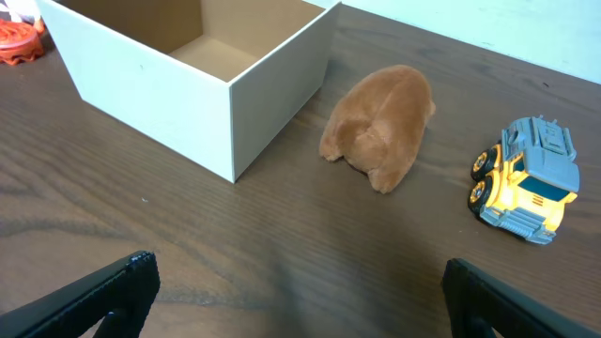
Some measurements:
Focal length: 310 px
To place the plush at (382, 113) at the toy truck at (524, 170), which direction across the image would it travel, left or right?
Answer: right
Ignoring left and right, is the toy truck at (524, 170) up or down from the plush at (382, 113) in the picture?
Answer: down
